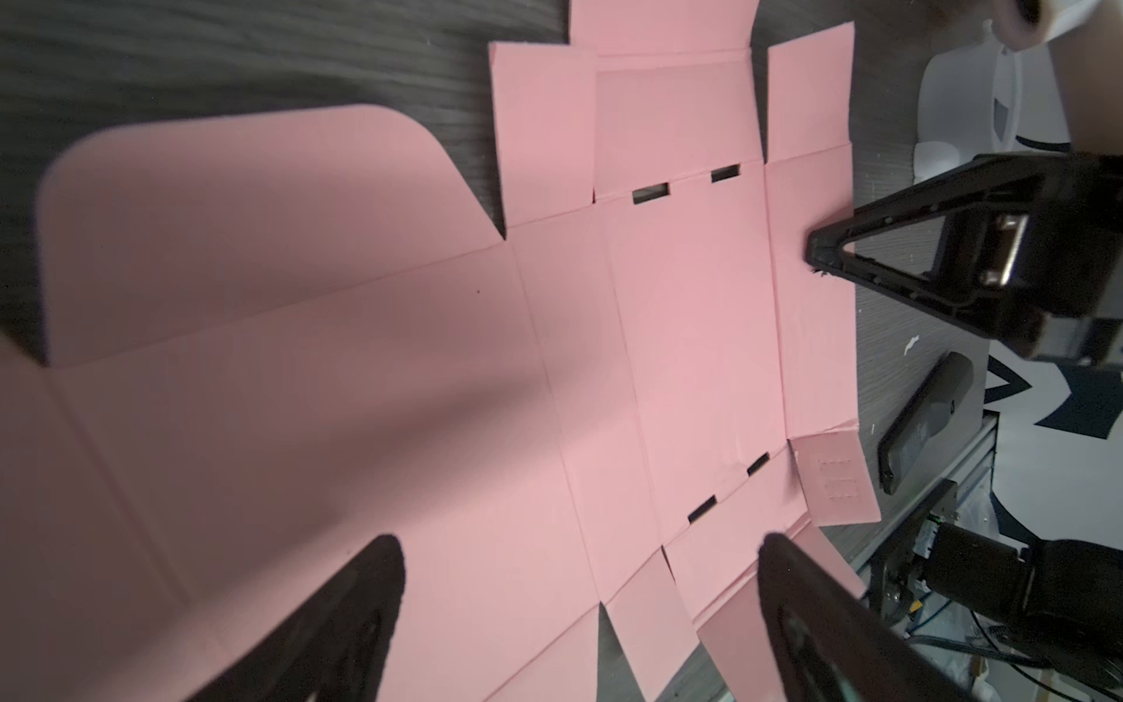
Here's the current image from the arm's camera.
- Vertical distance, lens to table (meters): 0.122
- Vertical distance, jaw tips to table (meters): 0.049
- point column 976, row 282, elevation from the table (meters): 0.075
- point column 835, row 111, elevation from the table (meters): 0.022
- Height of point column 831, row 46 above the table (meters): 0.024
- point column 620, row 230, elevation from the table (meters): 0.000
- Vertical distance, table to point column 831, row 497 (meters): 0.018
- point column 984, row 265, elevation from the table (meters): 0.077
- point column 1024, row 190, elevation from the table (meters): 0.087
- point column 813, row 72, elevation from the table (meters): 0.019
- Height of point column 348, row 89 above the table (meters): 0.000
